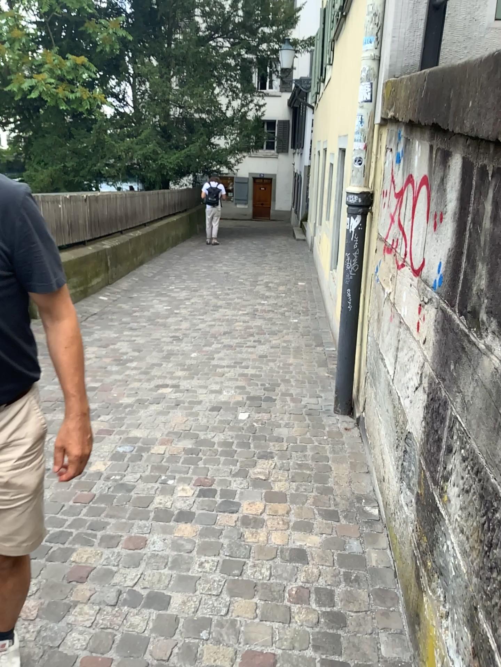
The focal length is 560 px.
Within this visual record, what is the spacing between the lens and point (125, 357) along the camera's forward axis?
14.5 ft

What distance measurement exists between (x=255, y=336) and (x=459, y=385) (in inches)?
145

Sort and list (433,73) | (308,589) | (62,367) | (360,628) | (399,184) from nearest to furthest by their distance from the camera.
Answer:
(62,367) < (433,73) < (360,628) < (308,589) < (399,184)

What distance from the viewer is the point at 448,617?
1.24 m

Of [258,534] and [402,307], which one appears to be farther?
[258,534]

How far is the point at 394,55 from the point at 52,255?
212cm

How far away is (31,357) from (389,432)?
1637mm

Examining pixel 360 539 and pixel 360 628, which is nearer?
pixel 360 628

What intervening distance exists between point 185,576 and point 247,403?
1.66 m

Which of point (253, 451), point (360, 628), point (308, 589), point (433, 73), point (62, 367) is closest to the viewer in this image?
point (62, 367)

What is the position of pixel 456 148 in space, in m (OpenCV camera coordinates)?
(0.53, -0.45, 1.41)

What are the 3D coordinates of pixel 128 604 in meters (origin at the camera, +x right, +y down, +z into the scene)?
(-0.41, 0.94, 1.88)

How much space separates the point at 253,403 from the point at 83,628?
197cm

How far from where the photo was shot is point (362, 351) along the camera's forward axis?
305 centimetres

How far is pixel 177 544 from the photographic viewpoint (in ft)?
7.18

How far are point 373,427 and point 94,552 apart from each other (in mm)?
1389

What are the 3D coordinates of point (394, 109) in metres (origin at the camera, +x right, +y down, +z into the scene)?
(0.61, -0.92, 2.36)

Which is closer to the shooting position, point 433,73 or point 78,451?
point 78,451

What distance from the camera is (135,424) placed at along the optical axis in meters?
3.30

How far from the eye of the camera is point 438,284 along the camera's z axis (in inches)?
59.0

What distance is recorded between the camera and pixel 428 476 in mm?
1578

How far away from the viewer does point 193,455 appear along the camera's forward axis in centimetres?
292

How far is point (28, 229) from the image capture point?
1.16 meters
